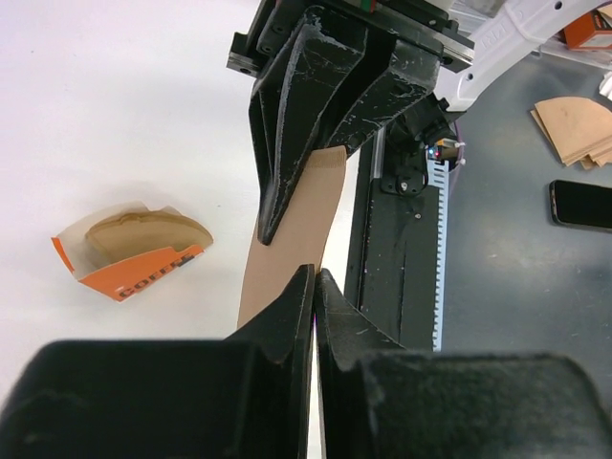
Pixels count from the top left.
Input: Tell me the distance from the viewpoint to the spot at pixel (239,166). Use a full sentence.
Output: The estimated depth of the spot at pixel (239,166) from the camera is 0.57 m.
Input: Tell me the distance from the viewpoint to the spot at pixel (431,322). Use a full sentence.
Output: The estimated depth of the spot at pixel (431,322) from the camera is 0.56 m.
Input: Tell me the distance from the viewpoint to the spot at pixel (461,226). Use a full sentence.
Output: The estimated depth of the spot at pixel (461,226) from the camera is 0.61 m.
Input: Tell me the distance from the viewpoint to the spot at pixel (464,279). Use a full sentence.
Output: The estimated depth of the spot at pixel (464,279) from the camera is 0.59 m.
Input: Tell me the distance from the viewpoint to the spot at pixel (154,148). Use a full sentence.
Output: The estimated depth of the spot at pixel (154,148) from the camera is 0.55 m.
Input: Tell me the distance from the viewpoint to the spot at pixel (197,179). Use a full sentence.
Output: The estimated depth of the spot at pixel (197,179) from the camera is 0.55 m.
